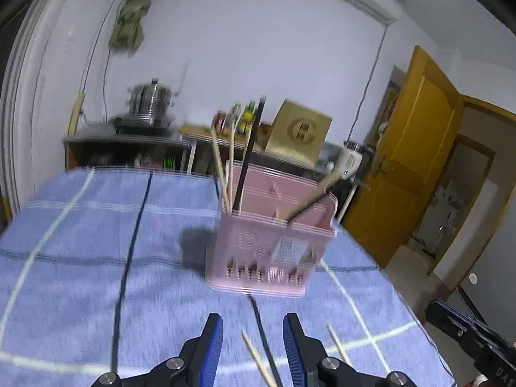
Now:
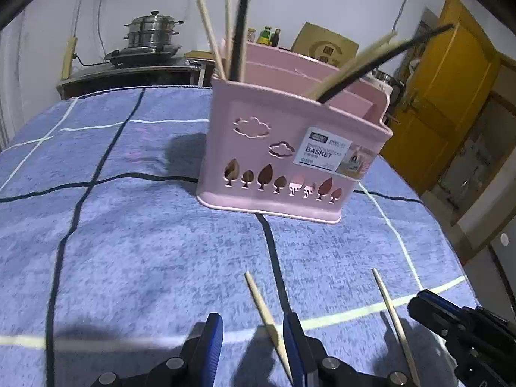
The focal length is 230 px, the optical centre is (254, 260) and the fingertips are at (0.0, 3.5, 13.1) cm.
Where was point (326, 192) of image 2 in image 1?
[293, 276]
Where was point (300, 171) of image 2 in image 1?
[275, 264]
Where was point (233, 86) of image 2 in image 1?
[235, 217]
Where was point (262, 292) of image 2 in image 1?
[252, 342]
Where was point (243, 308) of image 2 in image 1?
[241, 352]
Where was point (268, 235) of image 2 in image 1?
[255, 307]
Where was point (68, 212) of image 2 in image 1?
[115, 283]
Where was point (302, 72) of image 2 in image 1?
[278, 193]
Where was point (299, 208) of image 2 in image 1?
[275, 286]
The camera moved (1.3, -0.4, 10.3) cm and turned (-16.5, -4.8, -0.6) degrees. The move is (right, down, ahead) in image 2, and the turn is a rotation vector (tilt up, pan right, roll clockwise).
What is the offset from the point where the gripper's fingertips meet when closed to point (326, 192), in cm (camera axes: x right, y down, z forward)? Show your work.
In image 1: (293, 276)
Lens distortion: too large to triangulate
Estimated depth ≈ 19.5 cm
Right of the camera ≈ 6.5 cm
Down from the camera ≈ -6.1 cm
From the fingertips = (right, down, depth) - fingertips = (6.5, -6.1, 19.5) - (0.0, 3.5, 13.1) = (6.5, -9.6, 6.4) cm
Between the fingers? no
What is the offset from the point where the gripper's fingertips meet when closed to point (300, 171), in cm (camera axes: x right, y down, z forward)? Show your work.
In image 1: (275, 264)
Lens distortion: too large to triangulate
Estimated depth ≈ 17.4 cm
Right of the camera ≈ 3.8 cm
Down from the camera ≈ -7.3 cm
From the fingertips = (right, down, depth) - fingertips = (3.8, -7.3, 17.4) - (0.0, 3.5, 13.1) = (3.8, -10.8, 4.3) cm
Between the fingers? no
